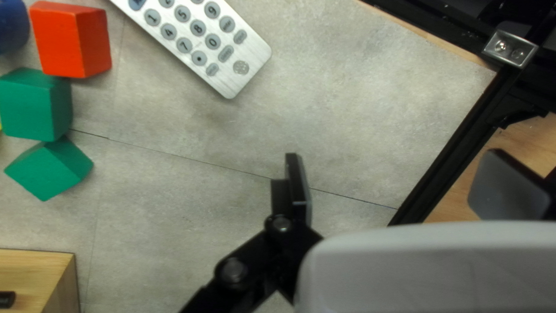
Question: Please compute the straight-line distance between the black rail at 451,144 and the spot at pixel 309,262. Report lengths in millimeters.
Answer: roughly 271 millimeters

Question: Quick one: the black rail at 451,144 or the spot at pixel 309,262, which is farther out from the camera?
Answer: the black rail at 451,144

Question: From this vantage point, how far off is the spot at pixel 228,280 (millimeters)?
Answer: roughly 95 millimeters

Question: Does the gap between the lens and the spot at pixel 242,47 exceed 89 millimeters? Yes or no?
Answer: yes

